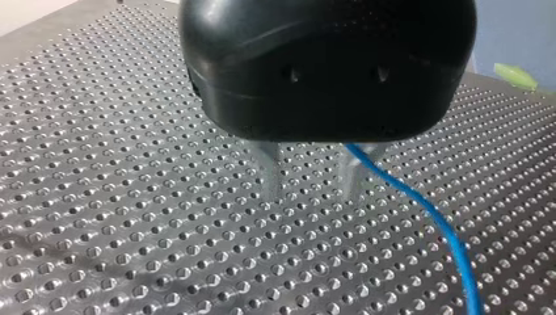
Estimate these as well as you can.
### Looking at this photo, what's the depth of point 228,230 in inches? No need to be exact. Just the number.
12

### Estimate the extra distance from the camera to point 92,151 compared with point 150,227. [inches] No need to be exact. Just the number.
2

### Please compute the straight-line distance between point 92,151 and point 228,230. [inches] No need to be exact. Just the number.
6

